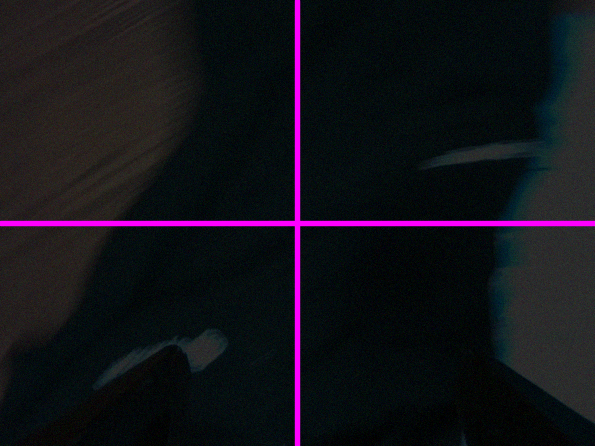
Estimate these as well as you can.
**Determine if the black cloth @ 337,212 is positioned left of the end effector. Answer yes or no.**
No

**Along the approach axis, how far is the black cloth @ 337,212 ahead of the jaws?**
19.6 cm

